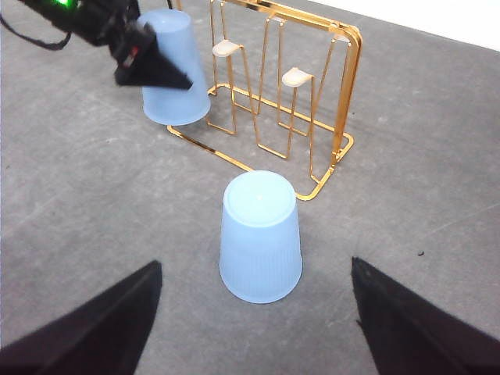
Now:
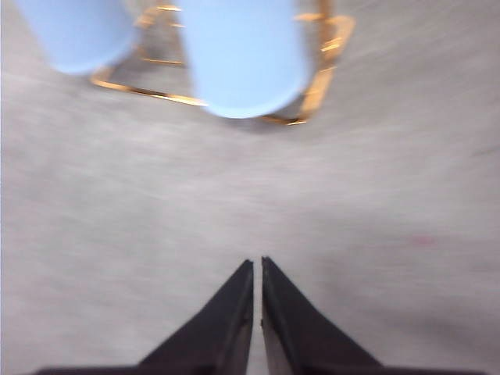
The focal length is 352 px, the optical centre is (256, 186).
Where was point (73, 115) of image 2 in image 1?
[149, 149]
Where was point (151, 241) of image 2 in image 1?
[190, 253]
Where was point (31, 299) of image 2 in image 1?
[101, 271]
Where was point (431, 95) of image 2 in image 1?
[395, 207]
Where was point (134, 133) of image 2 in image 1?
[191, 175]
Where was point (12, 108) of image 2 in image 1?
[103, 130]
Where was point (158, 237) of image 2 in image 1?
[195, 252]
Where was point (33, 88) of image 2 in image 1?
[122, 120]
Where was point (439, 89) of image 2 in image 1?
[401, 204]
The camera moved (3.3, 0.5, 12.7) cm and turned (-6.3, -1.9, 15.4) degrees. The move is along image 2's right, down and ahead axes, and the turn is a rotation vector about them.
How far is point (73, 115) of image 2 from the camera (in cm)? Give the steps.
In image 1: (149, 149)
Lens distortion: small
Without the rotation = (149, 149) rotated by (6.3, 1.9, -15.4) degrees = (149, 139)
Parallax in x = 149 - 73 = 76 px
Pixels from centre = 149 - 256 = -107 px
Depth = (focal length * move right - pixels from centre * move ahead) / parallax = (352 * 3.3 - (-107) * 12.7) / 76 = (1161.6 - (-1358.9)) / 76 = 2520.5 / 76 = 33.2 cm
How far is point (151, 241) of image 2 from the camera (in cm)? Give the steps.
In image 1: (190, 253)
Lens distortion: small
Without the rotation = (190, 253) rotated by (6.3, 1.9, -15.4) degrees = (217, 227)
Parallax in x = 217 - 151 = 66 px
Pixels from centre = 217 - 256 = -39 px
Depth = (focal length * move right - pixels from centre * move ahead) / parallax = (352 * 3.3 - (-39) * 12.7) / 66 = (1161.6 - (-495.3)) / 66 = 1656.9 / 66 = 25.1 cm
